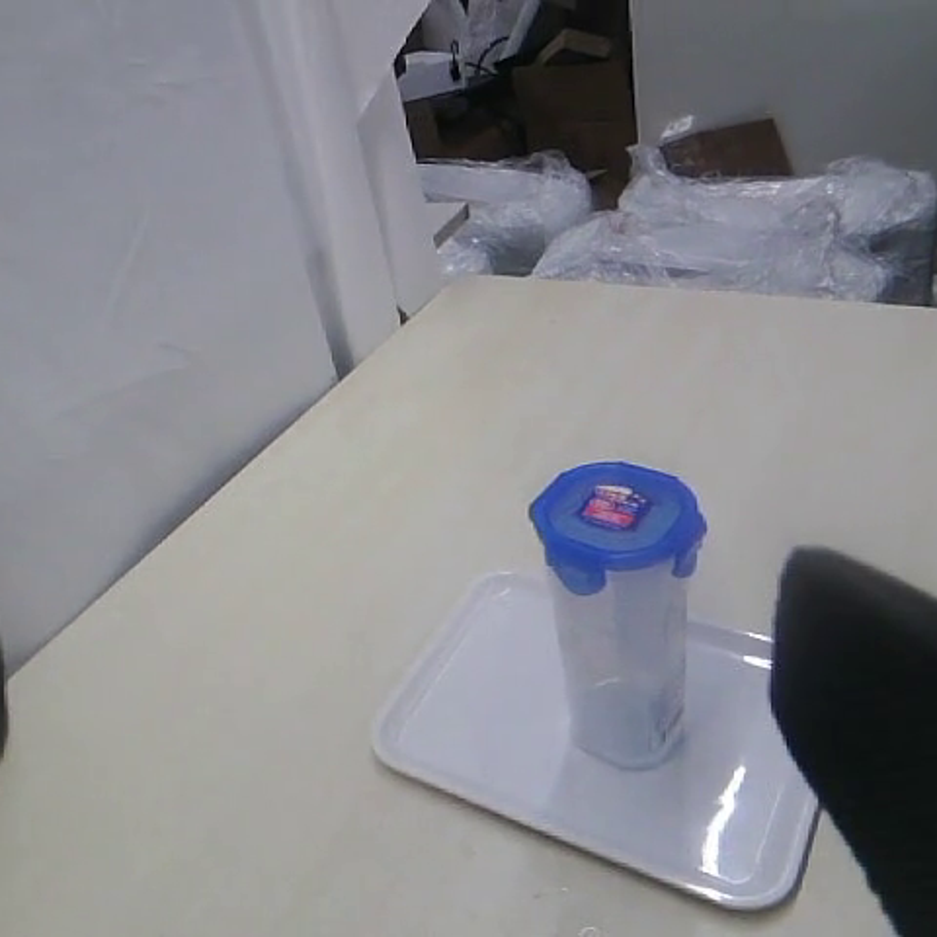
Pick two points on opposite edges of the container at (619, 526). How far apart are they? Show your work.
Real size ≈ 18.5 cm
Edges: (607, 462), (663, 760)
Size in the image = √((663 - 607)² + (760 - 462)²) = 303 px
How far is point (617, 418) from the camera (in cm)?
91.9
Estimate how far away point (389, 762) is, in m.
0.63
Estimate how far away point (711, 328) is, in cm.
103.6
